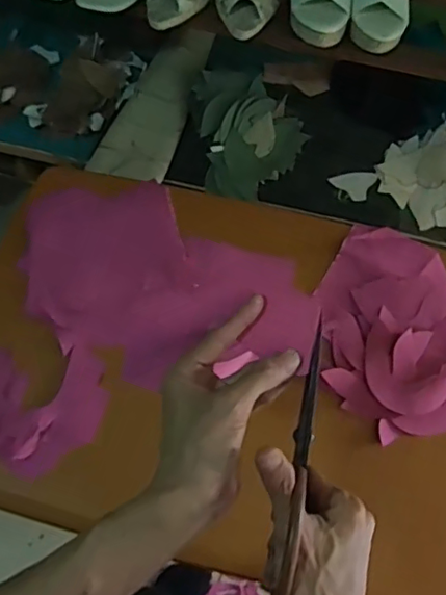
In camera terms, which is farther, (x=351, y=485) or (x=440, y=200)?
(x=440, y=200)

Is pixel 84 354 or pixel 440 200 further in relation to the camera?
pixel 440 200

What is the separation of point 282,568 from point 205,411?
108 millimetres

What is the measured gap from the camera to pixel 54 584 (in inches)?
15.54

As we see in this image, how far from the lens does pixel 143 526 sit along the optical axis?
39.7 centimetres

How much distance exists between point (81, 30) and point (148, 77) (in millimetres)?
240

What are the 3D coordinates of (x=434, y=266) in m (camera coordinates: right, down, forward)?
(0.299, -0.045, 0.844)

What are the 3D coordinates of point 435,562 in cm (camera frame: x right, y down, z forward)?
(24.8, 30.5, 72.4)

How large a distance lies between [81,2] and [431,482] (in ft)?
2.565

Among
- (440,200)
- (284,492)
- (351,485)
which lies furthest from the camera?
(440,200)

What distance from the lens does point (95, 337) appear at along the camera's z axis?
31.82 inches

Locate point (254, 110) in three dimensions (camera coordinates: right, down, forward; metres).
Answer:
(0.053, -0.316, 1.000)

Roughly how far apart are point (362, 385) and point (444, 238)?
35.0 centimetres

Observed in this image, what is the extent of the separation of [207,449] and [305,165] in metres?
0.710

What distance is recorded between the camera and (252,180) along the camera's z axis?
0.997 metres

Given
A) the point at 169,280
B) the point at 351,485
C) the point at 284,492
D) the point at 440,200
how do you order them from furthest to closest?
the point at 440,200 > the point at 169,280 > the point at 351,485 > the point at 284,492

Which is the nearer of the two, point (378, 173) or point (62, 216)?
point (62, 216)

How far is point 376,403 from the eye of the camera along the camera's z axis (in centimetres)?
77.9

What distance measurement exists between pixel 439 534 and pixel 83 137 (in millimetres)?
810

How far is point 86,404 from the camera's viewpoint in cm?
76.9

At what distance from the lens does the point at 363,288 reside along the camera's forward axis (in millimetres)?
832

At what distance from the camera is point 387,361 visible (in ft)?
2.604

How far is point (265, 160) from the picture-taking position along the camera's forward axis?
3.292ft
